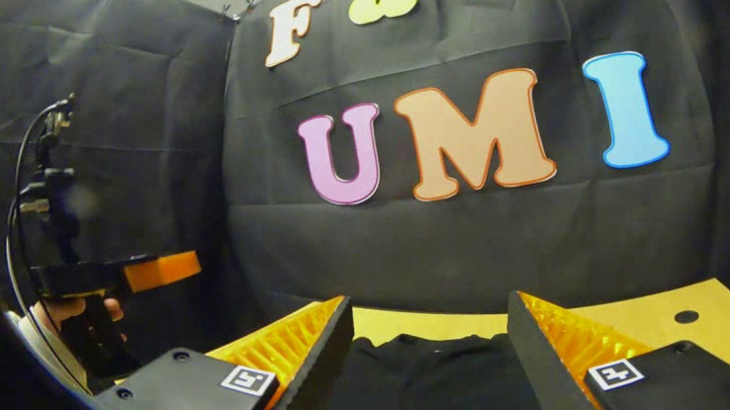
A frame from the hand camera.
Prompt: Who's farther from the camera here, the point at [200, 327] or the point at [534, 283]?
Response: The point at [200, 327].

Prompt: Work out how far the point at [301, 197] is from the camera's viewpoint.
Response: 0.943 m.

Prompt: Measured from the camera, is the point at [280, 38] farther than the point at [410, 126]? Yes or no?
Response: Yes.

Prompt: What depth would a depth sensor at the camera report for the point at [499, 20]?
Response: 0.603 m.

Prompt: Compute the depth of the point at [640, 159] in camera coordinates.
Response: 0.493 m.

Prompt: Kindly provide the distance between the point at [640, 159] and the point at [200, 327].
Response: 1.406 m.

